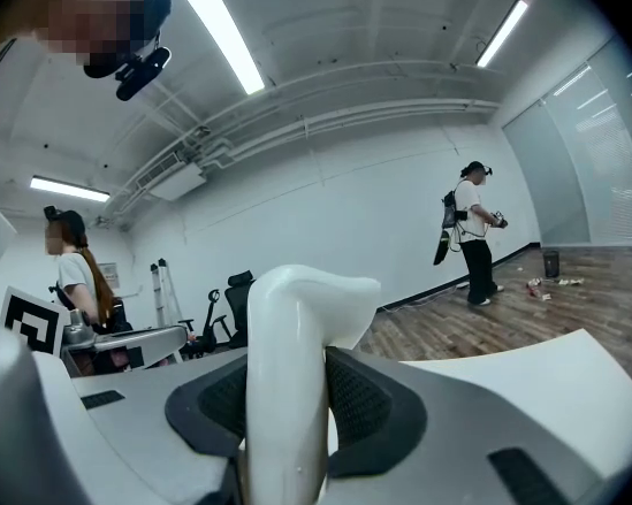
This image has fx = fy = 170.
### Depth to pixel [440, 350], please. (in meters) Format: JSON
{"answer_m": 1.27}

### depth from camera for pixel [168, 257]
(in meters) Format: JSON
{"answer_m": 2.63}

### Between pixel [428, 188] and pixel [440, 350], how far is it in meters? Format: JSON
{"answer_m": 2.28}

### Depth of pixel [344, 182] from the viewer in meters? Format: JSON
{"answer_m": 2.51}

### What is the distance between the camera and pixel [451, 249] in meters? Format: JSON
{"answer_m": 2.37}

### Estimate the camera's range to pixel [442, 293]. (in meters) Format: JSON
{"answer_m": 2.28}

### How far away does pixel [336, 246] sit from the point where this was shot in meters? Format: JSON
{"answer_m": 2.49}

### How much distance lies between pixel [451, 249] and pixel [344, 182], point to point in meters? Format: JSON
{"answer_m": 1.94}

